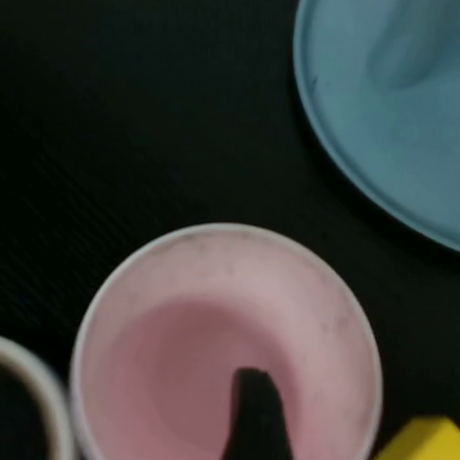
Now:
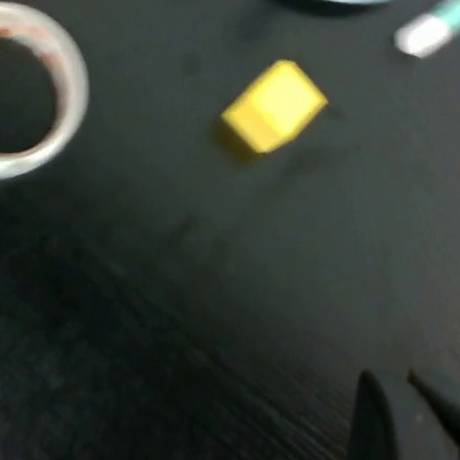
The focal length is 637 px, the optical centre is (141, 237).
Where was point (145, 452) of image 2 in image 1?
out of view
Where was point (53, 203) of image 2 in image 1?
out of view
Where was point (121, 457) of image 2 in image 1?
out of view
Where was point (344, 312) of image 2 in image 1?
out of view
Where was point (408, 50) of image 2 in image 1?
out of view
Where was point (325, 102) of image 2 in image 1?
out of view
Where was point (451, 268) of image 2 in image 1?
out of view
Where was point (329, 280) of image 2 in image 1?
out of view
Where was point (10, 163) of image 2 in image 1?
out of view
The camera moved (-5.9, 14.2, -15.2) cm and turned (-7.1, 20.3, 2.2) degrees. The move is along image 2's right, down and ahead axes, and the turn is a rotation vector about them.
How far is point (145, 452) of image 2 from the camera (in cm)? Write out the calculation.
Same point in image 1: out of view, so can't triangulate
Estimated depth ~ 33.9 cm
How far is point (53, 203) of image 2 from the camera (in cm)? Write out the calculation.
Same point in image 1: out of view, so can't triangulate
Estimated depth ~ 34.4 cm
